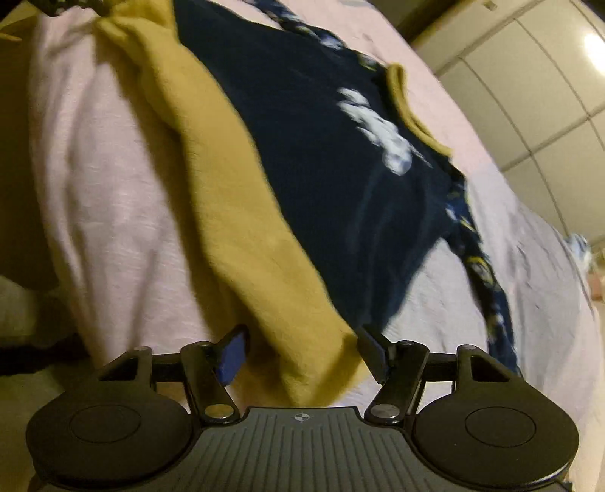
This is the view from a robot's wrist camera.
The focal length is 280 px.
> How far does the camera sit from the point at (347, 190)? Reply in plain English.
From where the picture was taken, the point at (347, 190) is about 290 millimeters away.
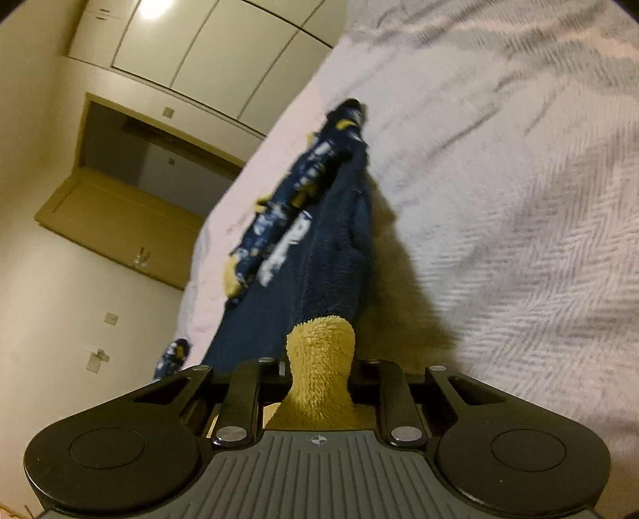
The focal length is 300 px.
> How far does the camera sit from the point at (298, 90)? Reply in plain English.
From where the picture was taken, the point at (298, 90) is about 1807 millimeters away.
